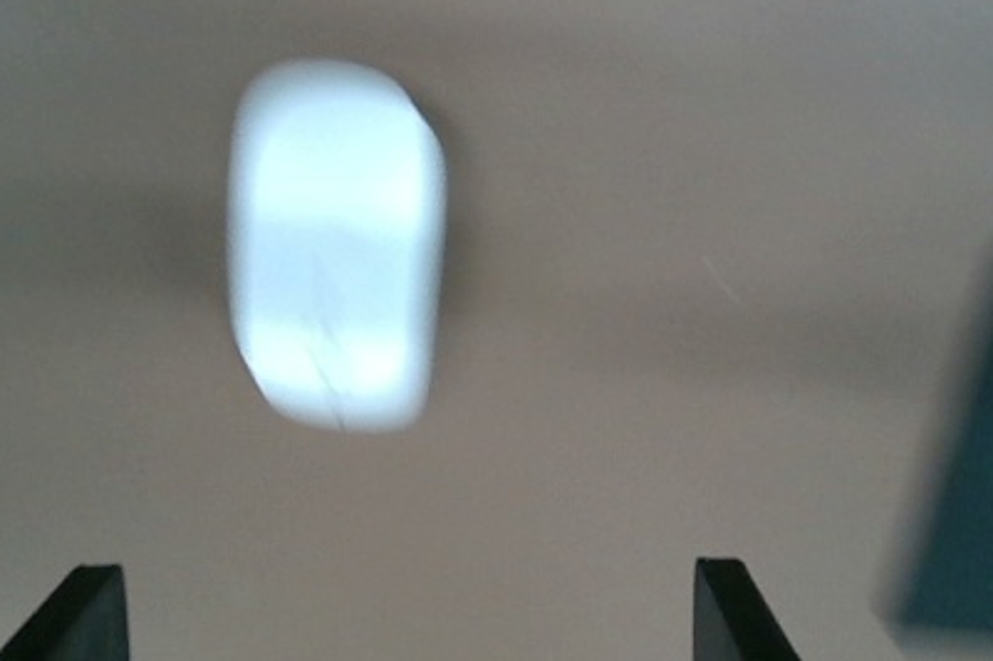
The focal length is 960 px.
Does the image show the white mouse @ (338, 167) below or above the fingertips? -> above
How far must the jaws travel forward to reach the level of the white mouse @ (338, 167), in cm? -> 14.2
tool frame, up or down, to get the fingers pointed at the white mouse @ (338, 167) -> up
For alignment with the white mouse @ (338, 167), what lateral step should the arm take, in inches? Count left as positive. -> 1.3
